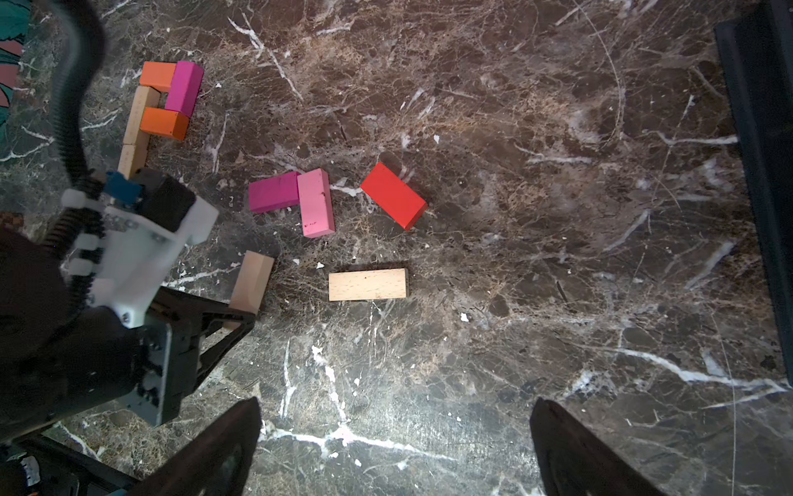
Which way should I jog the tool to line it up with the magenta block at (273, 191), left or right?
left
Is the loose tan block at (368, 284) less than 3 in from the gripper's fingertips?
no
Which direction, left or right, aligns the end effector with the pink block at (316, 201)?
left
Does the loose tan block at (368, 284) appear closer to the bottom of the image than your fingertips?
no
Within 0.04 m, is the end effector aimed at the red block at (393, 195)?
yes
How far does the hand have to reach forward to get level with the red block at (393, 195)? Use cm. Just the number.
19
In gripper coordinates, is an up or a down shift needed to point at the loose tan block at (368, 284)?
down
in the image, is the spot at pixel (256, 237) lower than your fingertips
no
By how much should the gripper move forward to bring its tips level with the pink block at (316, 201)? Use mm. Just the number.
208
